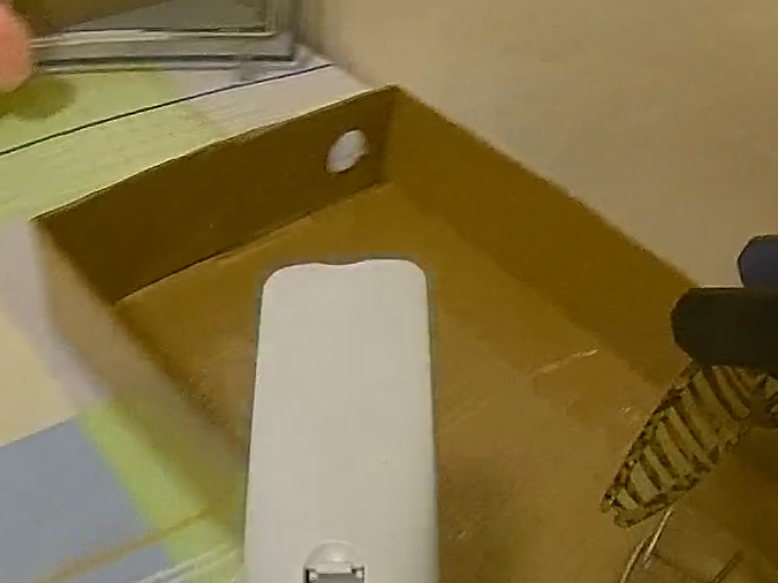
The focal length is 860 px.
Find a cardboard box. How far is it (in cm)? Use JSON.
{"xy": [480, 233], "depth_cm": 43.9}
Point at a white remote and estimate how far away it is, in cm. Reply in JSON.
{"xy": [342, 474], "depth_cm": 16.6}
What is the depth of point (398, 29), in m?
0.52
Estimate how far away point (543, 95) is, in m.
0.46
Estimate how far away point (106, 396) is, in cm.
36.2
